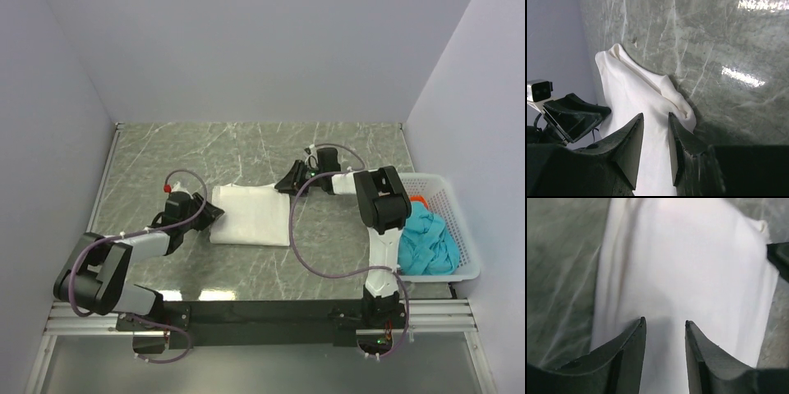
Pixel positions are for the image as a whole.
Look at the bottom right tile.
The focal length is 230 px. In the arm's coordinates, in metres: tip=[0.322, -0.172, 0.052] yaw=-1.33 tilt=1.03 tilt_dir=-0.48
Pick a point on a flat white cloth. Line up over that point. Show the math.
Flat white cloth: pixel (680, 256)
Spot straight below the gripper: (647, 319)
Gap right in the image ≈ 0.034 m
Gap up in the image ≈ 0.045 m
Image right, in the arm's axes = (cos(yaw), sin(yaw)) = (cos(-1.33), sin(-1.33)) = (0.238, -0.971)
Image up, in the arm's axes = (-sin(yaw), cos(yaw)) = (0.971, 0.238)
Move = gap right * image right + gap up * image up = 0.034 * (0.238, -0.971) + 0.045 * (0.971, 0.238) = (0.052, -0.022) m
New position = tip + move = (0.322, -0.172) + (0.052, -0.022) = (0.374, -0.194) m
Length of the move = sqrt(0.052^2 + (-0.022)^2) = 0.056 m
Lined up before moving (within 0.02 m)? 0.056 >= 0.02, so no
